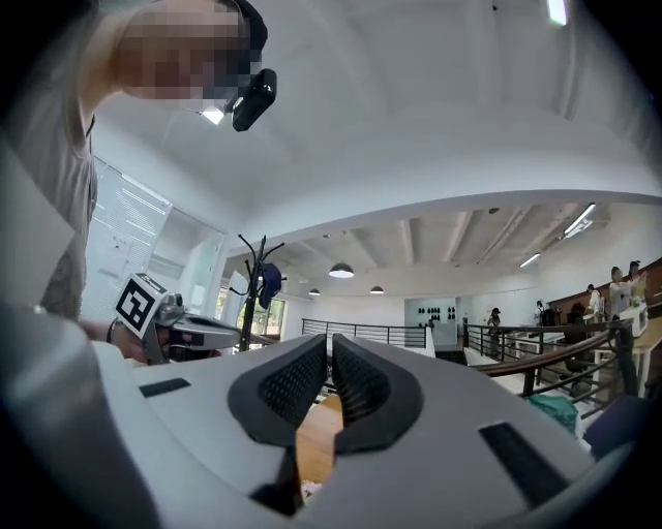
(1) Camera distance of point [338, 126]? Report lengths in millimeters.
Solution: 1735 millimeters
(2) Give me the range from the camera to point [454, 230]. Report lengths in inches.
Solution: 139.0 inches
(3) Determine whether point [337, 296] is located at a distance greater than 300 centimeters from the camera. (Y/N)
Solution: Y
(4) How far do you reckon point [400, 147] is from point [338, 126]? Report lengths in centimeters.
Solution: 97.1 centimeters
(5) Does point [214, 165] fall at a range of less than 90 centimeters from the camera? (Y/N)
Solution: N
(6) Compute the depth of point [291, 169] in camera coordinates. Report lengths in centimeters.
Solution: 221.9 centimeters
